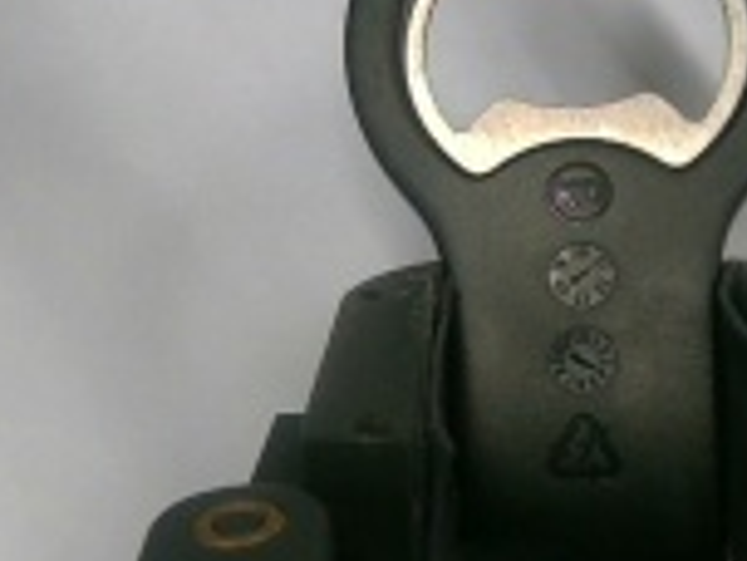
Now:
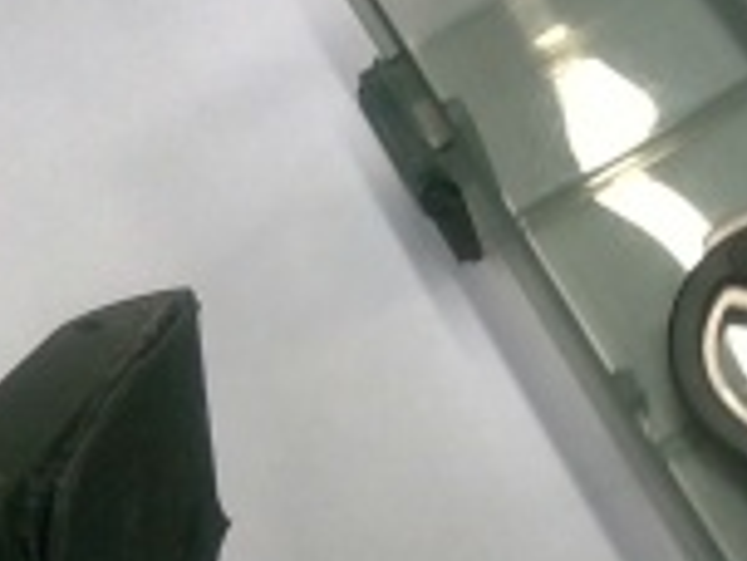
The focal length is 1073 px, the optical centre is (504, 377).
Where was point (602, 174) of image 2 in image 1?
out of view
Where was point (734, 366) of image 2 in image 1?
moved
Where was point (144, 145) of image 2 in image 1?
out of view
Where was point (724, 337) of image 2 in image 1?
moved
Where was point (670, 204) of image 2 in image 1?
out of view
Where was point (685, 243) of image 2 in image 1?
out of view
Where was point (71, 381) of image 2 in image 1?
on the gripper
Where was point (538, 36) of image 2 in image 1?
out of view
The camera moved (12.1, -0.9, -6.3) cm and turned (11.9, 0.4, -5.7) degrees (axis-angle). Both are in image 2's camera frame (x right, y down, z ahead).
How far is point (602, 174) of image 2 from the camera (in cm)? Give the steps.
In image 1: out of view, so can't triangulate
Estimated depth ≈ 19.3 cm
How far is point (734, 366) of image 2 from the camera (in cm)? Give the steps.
In image 1: it moved, so can't triangulate
Estimated depth ≈ 17.7 cm
